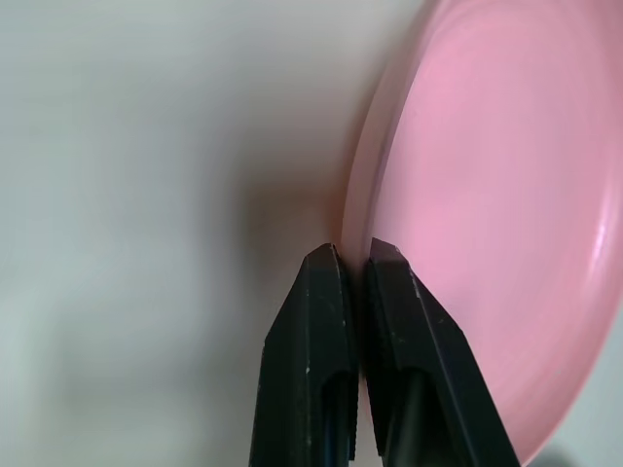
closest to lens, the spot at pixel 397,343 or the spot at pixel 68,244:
The spot at pixel 397,343
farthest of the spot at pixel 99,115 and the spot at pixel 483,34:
The spot at pixel 483,34
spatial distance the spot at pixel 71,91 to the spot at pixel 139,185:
25 millimeters
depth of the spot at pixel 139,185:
94 millimeters
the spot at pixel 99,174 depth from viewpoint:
89 millimeters
